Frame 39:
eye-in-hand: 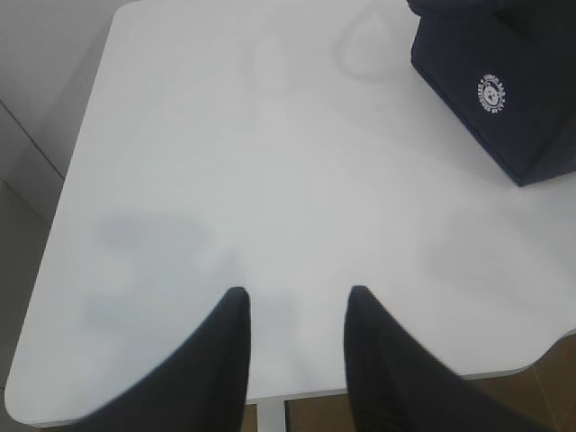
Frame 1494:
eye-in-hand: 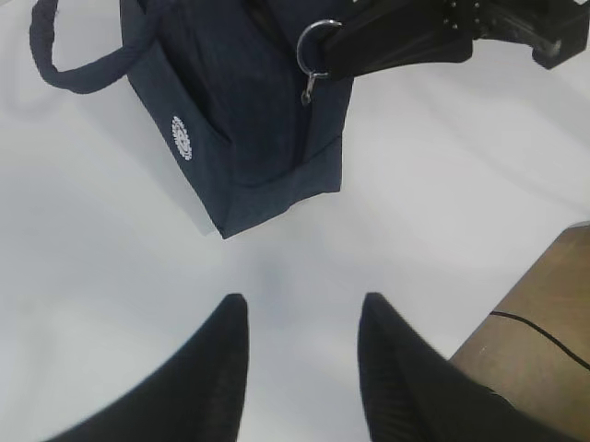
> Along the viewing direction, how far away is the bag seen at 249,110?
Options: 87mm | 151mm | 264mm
264mm
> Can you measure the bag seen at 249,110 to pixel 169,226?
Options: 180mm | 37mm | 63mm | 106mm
180mm
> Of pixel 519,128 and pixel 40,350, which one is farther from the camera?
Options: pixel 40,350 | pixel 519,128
pixel 519,128
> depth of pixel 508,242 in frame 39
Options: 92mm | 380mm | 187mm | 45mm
380mm
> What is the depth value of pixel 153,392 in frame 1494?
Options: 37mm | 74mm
74mm
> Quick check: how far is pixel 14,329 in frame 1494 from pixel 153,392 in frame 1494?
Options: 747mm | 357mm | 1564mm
357mm
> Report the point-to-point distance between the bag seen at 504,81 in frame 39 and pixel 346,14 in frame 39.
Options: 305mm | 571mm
305mm
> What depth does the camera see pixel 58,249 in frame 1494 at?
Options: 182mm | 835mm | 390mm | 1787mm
390mm
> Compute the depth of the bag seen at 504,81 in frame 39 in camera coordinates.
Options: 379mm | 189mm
379mm
